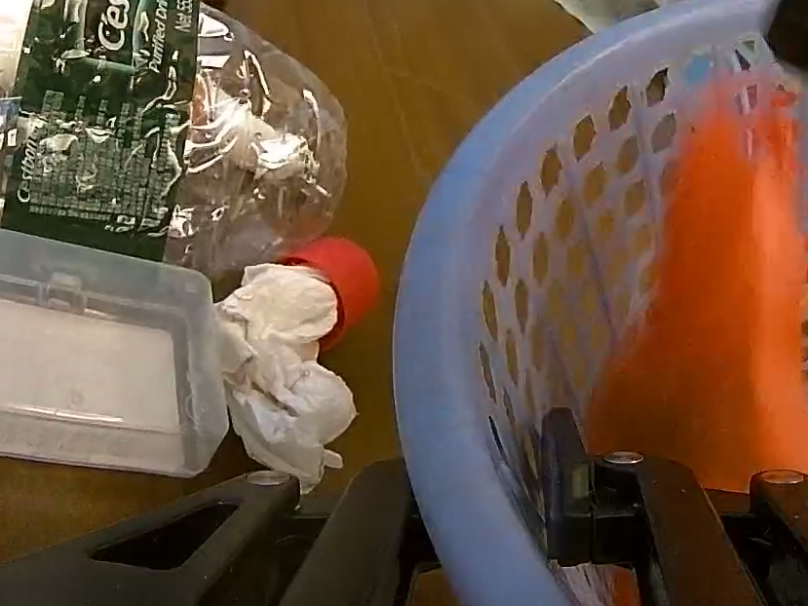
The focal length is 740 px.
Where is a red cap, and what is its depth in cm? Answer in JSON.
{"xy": [338, 260], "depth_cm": 25.3}
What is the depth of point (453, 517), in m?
0.091
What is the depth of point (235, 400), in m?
0.201
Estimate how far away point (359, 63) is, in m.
0.397
